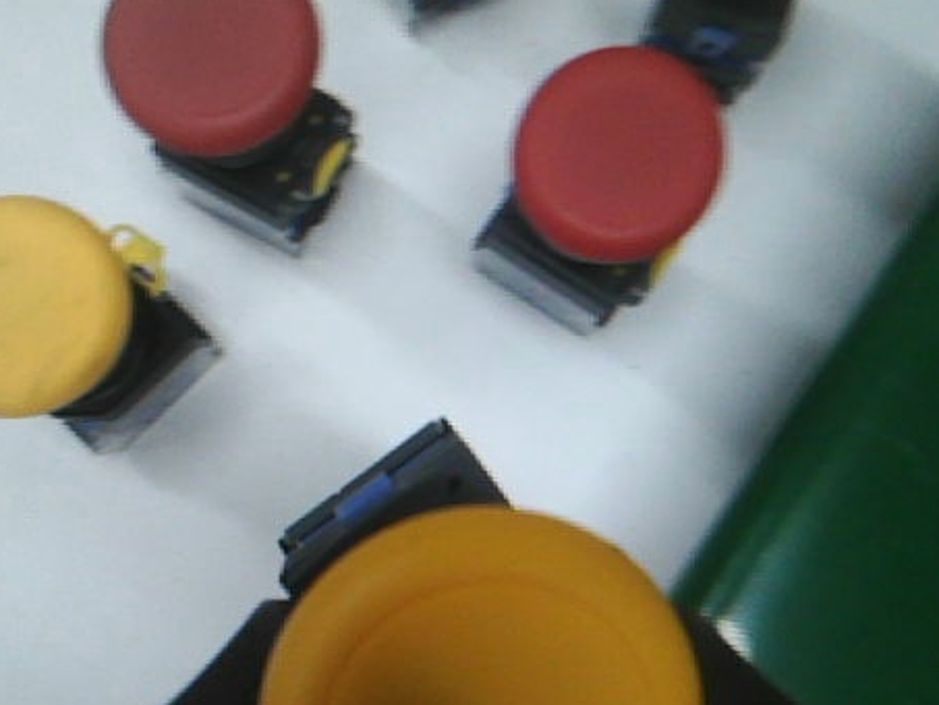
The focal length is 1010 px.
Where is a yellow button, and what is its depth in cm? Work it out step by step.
Location: (17, 303)
Edges: (16, 198), (16, 415)
Apparent size = 415 - 198 = 217 px
Real size: about 3.7 cm
Distance = focal length * real size / apparent size = 1010 * 3.7 / 217 = 17.2 cm
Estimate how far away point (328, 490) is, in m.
0.247
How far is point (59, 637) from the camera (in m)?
0.241
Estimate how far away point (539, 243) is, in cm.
21.3
